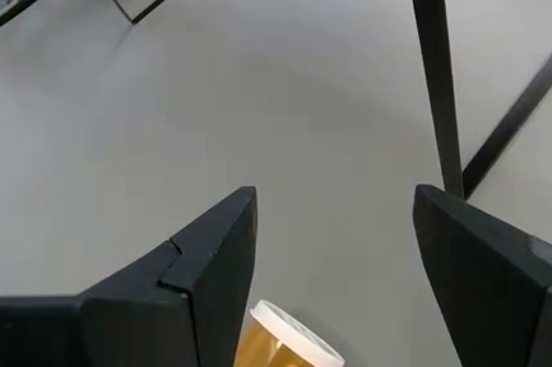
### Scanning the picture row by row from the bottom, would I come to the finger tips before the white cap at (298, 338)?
No.

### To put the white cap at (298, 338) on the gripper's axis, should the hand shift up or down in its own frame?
The gripper should go down.

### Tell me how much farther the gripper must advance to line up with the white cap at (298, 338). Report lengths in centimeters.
3.5 centimeters along the approach axis.

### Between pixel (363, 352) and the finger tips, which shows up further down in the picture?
Pixel (363, 352) is further down in the picture.

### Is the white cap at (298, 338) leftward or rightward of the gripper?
left

